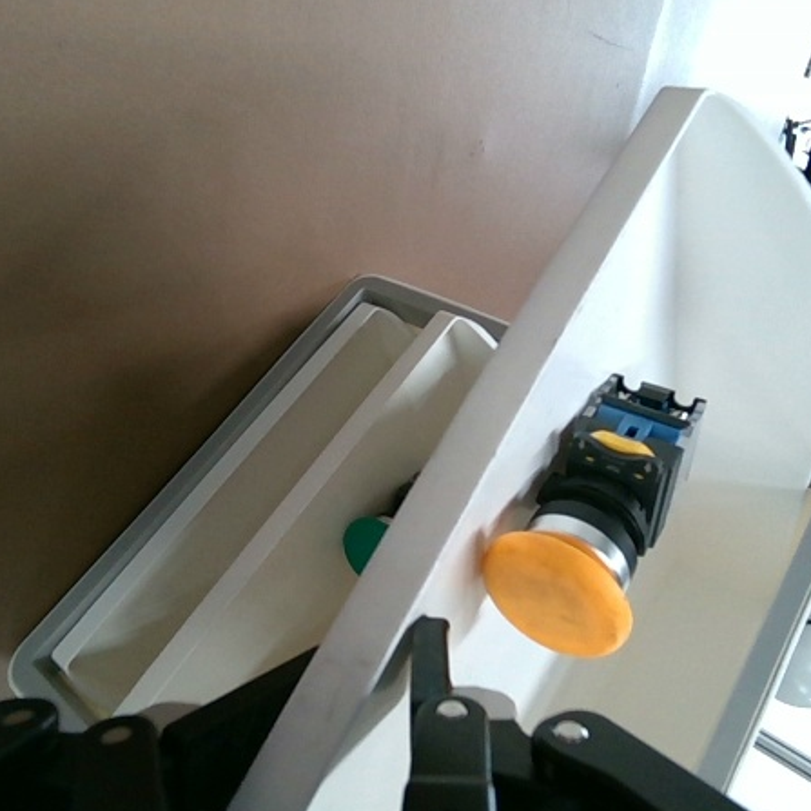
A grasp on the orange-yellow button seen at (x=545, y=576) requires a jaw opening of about 4.0 cm.
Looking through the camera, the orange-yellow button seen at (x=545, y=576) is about 17.9 cm away.
